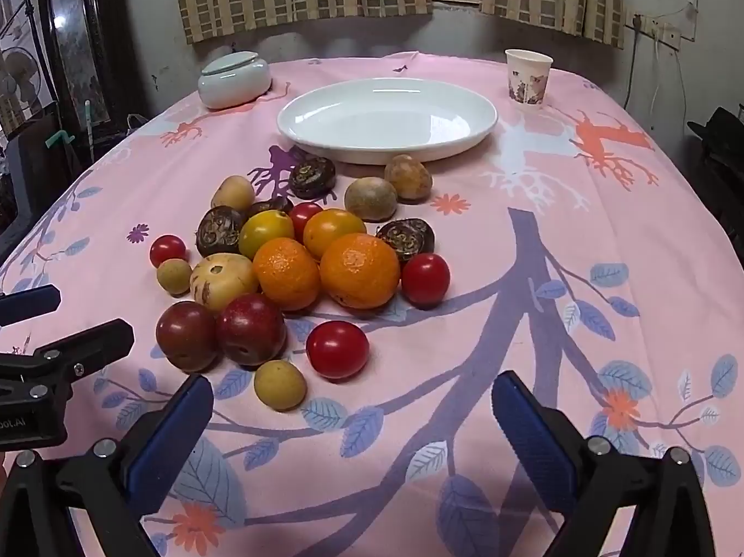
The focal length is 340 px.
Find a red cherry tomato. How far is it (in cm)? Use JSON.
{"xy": [337, 348], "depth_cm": 16.4}
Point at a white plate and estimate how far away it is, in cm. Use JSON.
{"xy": [356, 120], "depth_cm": 38.7}
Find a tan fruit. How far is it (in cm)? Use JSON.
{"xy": [221, 276], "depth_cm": 19.7}
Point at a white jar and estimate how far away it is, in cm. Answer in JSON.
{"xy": [237, 78], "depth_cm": 48.2}
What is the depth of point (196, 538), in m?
0.116
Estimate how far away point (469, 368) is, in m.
0.172
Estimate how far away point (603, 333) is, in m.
0.168
